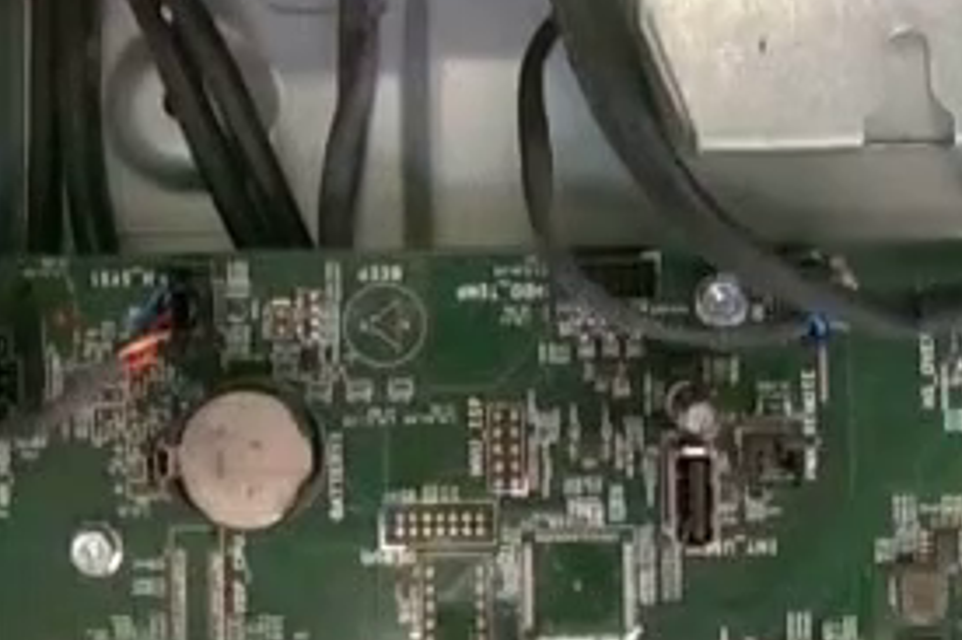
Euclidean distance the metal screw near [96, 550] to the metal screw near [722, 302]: 10.0 centimeters
